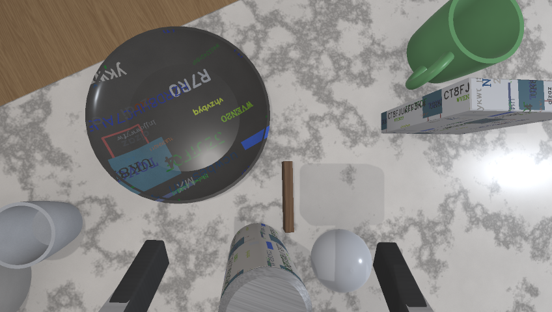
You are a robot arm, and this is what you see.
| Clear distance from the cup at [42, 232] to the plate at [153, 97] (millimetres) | 47 millimetres |
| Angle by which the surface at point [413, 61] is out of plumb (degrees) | 6 deg |
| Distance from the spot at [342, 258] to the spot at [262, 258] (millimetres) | 97 millimetres |
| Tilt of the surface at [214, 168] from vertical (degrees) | 64 deg |
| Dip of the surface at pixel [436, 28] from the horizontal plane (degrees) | 89 deg |
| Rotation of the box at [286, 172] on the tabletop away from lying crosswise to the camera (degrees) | 89 deg |
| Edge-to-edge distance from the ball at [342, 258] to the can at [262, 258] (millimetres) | 24 millimetres |
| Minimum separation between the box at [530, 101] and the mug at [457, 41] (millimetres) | 17 millimetres |
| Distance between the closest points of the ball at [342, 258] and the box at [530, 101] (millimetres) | 110 millimetres |
